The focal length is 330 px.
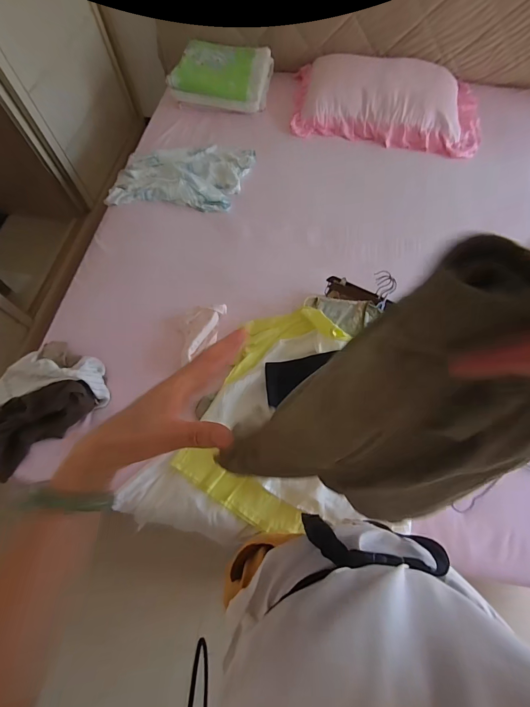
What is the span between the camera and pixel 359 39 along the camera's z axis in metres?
1.462

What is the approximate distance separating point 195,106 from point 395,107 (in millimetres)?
868

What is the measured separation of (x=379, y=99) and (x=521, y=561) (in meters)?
1.627

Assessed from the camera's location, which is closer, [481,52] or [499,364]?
[499,364]

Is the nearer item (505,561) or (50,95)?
(505,561)

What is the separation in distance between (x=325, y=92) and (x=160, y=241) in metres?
0.924

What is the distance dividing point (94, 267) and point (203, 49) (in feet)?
3.624

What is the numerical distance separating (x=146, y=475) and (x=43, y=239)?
1734mm

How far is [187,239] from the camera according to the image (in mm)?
1301

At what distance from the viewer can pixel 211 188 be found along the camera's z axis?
1290 mm

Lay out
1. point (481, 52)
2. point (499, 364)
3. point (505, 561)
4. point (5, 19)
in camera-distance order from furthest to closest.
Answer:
point (481, 52) > point (5, 19) > point (505, 561) > point (499, 364)

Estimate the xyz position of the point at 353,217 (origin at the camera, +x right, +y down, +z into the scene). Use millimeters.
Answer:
(328, -506, 1236)

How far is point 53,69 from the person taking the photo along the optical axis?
4.736 feet

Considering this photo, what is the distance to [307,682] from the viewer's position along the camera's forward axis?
198 millimetres

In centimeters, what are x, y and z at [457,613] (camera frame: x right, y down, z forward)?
(15.5, 21.0, 26.9)

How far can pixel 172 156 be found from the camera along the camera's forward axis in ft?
4.540

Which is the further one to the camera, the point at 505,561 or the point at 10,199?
the point at 10,199

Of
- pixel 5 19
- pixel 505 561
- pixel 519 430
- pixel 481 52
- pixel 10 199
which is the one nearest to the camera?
pixel 519 430

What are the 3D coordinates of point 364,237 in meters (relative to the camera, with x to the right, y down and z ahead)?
(0.365, -0.423, 1.220)

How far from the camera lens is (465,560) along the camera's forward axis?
0.781 meters

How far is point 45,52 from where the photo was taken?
1392 millimetres

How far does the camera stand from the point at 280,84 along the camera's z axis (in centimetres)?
161.3

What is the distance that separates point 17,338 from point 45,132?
35.58 inches
